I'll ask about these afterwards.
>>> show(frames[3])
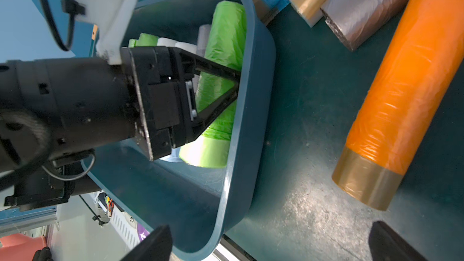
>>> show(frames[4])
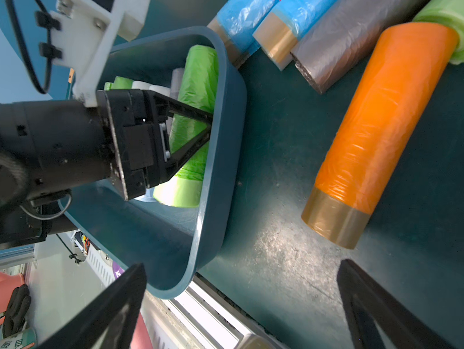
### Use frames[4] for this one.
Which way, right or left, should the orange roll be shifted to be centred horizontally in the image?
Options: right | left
left

